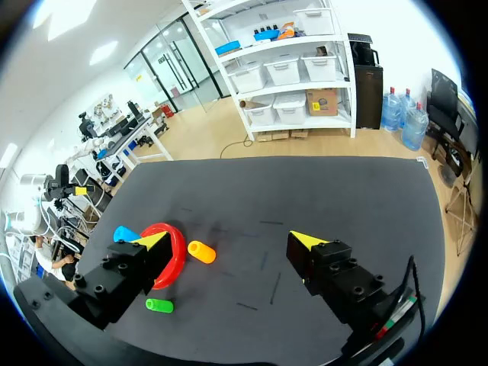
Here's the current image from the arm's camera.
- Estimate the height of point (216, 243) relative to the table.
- Approx. 0.0 cm
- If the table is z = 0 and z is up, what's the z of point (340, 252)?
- Approx. 19.1 cm
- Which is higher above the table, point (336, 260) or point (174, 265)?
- Point (336, 260)
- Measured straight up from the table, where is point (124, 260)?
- Approx. 23.0 cm
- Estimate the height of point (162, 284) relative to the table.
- Approx. 1.7 cm
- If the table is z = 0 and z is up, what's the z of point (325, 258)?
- Approx. 19.4 cm
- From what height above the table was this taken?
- Approx. 27.6 cm
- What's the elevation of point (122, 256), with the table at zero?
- Approx. 23.2 cm
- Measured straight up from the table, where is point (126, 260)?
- Approx. 23.0 cm
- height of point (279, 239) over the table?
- Approx. 0.0 cm
